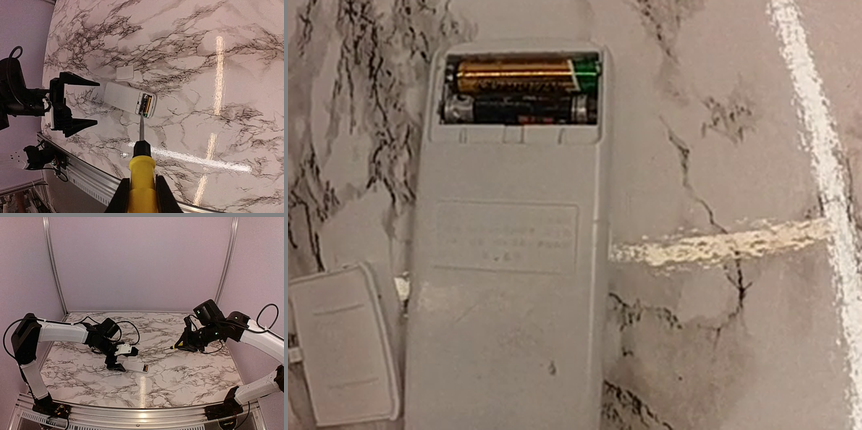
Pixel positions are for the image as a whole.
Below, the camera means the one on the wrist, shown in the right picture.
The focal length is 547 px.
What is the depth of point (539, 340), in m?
0.137
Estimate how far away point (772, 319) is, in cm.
14.7
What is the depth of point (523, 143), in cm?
14.8
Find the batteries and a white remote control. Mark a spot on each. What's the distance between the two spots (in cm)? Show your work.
Batteries: pixel (519, 87), depth: about 15.3 cm
White remote control: pixel (506, 329), depth: about 13.8 cm
Offset across the image: about 6.5 cm
Depth offset = 15.3 - 13.8 = 1.5 cm
Total distance = sqrt(offset across the image^2 + depth offset^2) = sqrt(6.5^2 + 1.5^2) = 6.7 cm
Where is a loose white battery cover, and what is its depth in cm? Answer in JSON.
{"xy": [341, 344], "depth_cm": 15.8}
